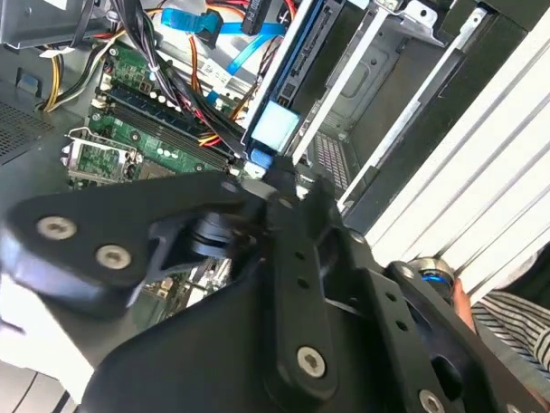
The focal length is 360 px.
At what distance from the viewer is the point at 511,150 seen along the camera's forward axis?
1.252 feet

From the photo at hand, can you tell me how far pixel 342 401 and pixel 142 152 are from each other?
0.372m

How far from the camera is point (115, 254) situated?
0.226 feet

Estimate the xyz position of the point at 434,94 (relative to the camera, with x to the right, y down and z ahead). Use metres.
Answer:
(0.087, -0.061, 0.194)

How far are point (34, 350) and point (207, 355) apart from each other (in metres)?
0.033

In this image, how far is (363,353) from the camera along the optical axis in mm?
79

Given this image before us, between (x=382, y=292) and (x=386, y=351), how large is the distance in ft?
0.066

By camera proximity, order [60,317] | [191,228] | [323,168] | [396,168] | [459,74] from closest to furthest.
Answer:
[60,317] → [191,228] → [459,74] → [396,168] → [323,168]

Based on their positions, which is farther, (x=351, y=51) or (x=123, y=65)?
(x=123, y=65)

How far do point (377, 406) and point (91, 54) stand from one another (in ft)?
1.246

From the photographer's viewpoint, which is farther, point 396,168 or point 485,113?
point 485,113

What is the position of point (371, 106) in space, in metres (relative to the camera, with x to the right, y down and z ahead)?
(0.094, -0.098, 0.350)

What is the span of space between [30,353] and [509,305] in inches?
31.60

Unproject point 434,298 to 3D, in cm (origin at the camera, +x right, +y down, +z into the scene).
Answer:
(4.9, 2.8, 10.9)

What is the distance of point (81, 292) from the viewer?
0.205ft

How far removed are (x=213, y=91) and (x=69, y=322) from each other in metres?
0.273

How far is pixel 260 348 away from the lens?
69mm

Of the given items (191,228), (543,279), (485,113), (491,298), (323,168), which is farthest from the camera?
(491,298)

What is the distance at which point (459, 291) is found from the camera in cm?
45.4

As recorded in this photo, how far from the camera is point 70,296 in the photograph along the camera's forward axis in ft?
0.207

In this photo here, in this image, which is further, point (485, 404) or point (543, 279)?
point (543, 279)

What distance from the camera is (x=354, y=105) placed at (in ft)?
1.187

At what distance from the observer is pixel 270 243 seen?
93mm
